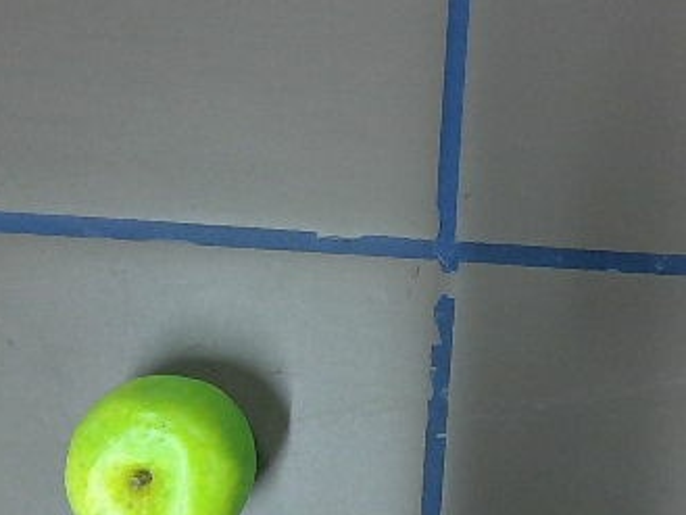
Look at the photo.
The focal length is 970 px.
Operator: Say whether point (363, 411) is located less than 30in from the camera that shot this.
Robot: yep
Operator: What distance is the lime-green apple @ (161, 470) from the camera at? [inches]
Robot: The camera is 16.6in from the lime-green apple @ (161, 470).
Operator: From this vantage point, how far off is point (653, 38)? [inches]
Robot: It's 17.7in away.
